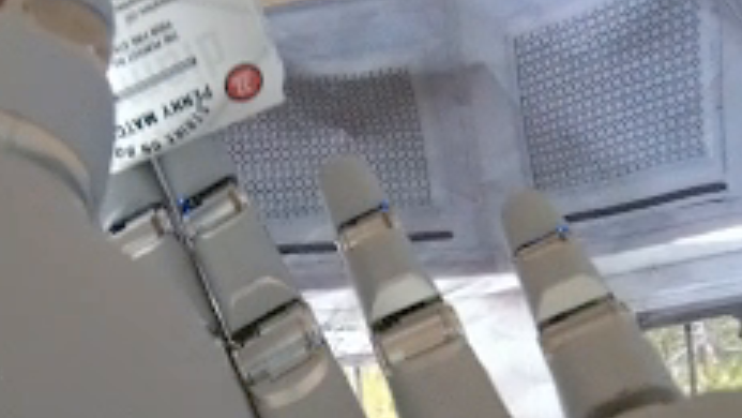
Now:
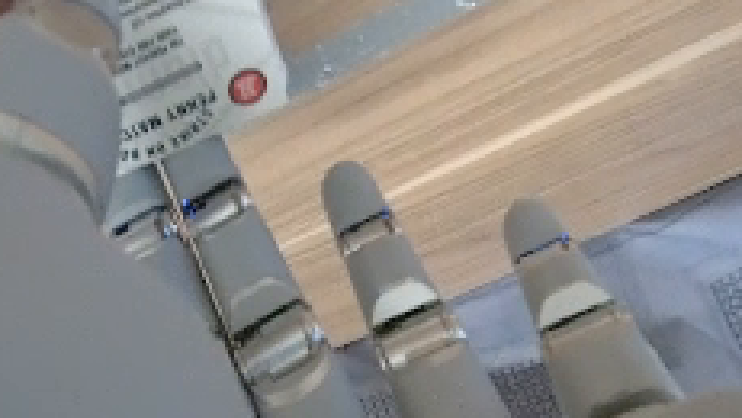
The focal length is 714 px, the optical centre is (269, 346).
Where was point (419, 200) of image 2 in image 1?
out of view
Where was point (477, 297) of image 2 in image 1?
[319, 5]
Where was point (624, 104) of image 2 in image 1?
out of view
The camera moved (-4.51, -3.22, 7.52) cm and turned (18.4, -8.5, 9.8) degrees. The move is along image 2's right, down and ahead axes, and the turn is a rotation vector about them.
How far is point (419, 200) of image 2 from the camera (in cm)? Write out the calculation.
Same point in image 1: out of view, so can't triangulate
Depth ≈ 31.6 cm
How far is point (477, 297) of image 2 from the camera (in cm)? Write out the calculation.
Same point in image 1: (319, 5)
Lens distortion: small, but non-square pixels can throw off triangulation
Depth ≈ 45.9 cm
